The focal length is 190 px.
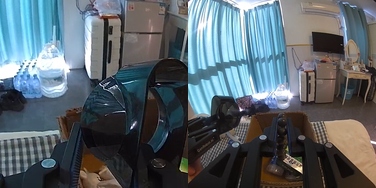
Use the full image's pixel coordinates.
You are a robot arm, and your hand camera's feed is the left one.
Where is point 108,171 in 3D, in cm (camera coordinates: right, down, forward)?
(2.6, 15.0, 33.7)

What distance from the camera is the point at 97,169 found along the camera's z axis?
0.377 m

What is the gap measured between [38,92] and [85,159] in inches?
50.21

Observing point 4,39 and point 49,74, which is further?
point 4,39

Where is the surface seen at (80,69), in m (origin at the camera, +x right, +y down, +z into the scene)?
(-0.154, -0.271, 2.041)

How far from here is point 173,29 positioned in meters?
1.860

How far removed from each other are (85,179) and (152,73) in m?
0.293

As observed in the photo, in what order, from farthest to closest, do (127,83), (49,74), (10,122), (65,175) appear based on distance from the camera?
(49,74), (10,122), (127,83), (65,175)

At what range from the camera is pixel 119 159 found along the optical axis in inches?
3.73

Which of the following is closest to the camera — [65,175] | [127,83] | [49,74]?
[65,175]

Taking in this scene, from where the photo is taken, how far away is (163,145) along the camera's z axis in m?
0.110

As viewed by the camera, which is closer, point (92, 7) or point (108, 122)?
point (108, 122)

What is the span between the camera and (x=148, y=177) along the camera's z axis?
7.5cm

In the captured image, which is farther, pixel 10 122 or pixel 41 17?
pixel 41 17

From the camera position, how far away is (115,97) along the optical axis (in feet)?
0.342

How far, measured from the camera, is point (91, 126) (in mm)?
115

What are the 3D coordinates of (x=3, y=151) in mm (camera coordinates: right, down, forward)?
(-219, 142, 400)

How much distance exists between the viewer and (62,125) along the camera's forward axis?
29.8 cm

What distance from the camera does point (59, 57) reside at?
4.936 ft

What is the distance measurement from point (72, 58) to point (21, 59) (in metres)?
0.596

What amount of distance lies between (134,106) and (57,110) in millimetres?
1427

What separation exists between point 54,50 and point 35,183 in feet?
4.929

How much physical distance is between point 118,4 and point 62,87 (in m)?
0.883
